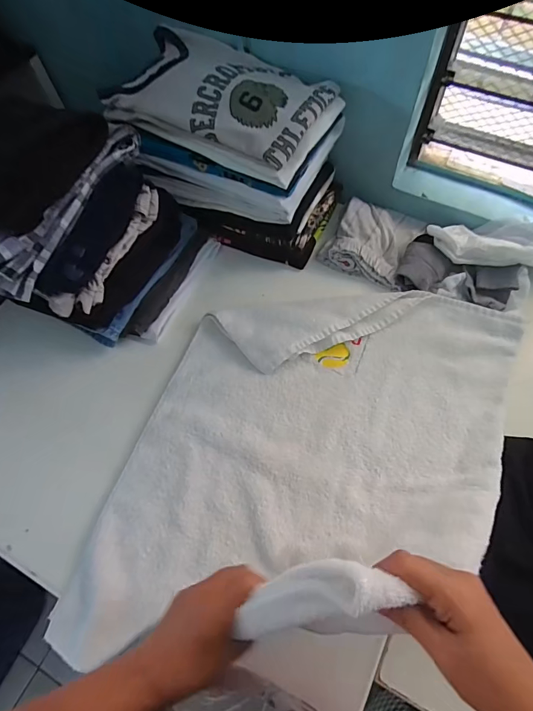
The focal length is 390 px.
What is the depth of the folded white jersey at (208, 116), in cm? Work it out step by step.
Edges: (106, 95), (301, 167)
True size ≈ 31.6 cm
Apparent size = √((301 - 106)² + (167 - 95)²) = 208 px
Depth = focal length × true size / apparent size = 390 × 31.6 / 208 = 59.2 cm
